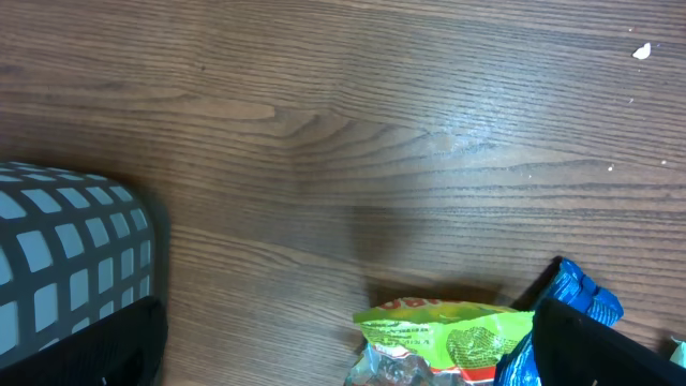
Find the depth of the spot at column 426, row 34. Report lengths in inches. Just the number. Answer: 11.0
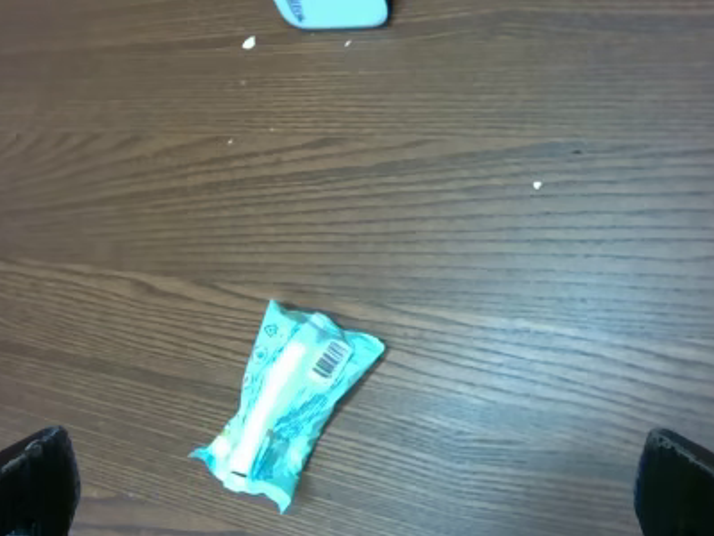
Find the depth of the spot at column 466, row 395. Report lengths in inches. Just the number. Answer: 14.4
